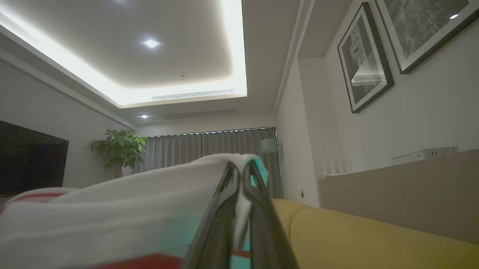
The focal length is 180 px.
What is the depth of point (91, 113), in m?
2.83
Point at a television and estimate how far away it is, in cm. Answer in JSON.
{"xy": [32, 150], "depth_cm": 191.0}
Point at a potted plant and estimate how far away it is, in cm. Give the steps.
Position in the image: (120, 148)
Endpoints: (107, 130), (134, 166)
Size in pixels = sqrt((134 - 107)**2 + (166 - 130)**2) = 45 px
Actual size ~ 75.9 cm
Distance = focal length * actual size / size in pixels = 180 * 75.9 / 45 = 303.6 cm
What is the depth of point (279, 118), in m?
3.31
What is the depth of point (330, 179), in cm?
134.2
